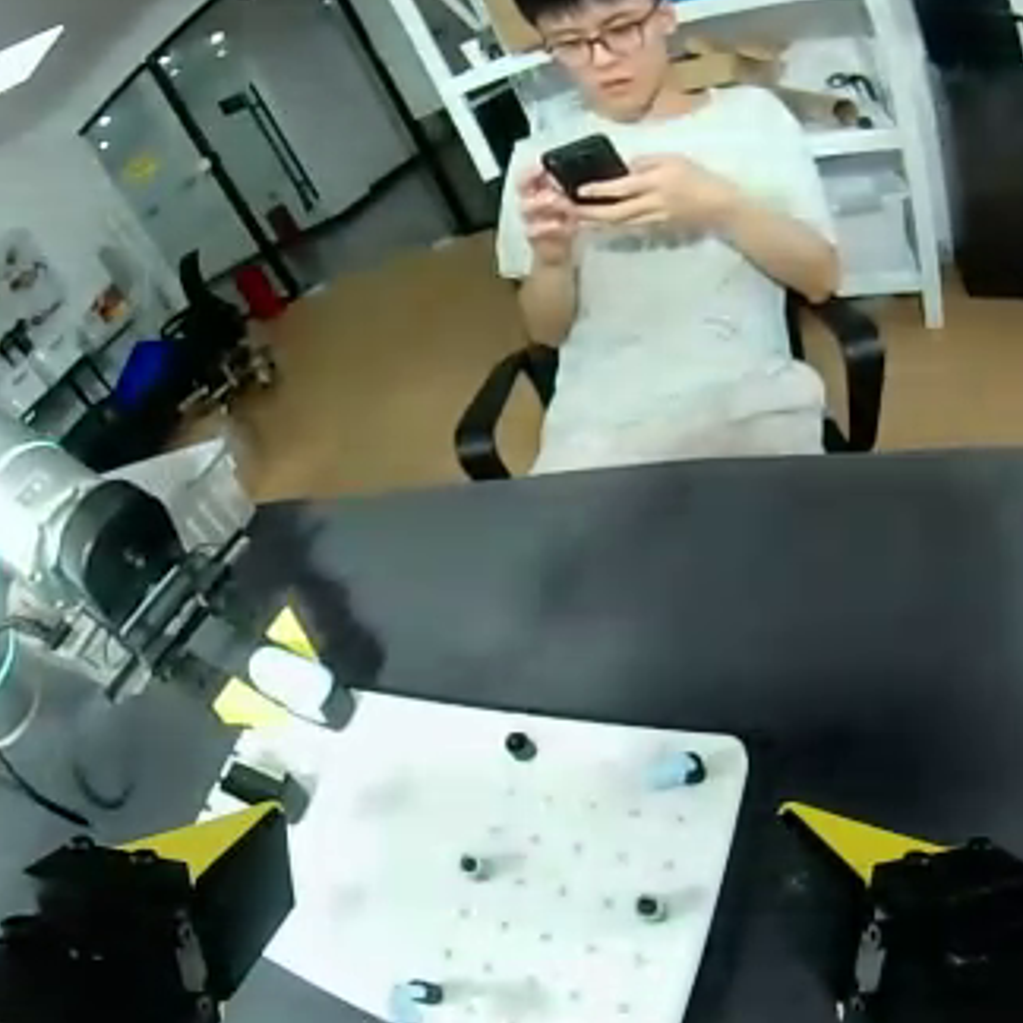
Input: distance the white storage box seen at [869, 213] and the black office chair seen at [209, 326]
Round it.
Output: around 309 centimeters
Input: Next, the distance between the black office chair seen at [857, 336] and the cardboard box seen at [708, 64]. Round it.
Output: around 97 centimeters
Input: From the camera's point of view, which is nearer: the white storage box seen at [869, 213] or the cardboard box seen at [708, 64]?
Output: the cardboard box
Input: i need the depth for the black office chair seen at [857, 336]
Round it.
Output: around 74 centimeters
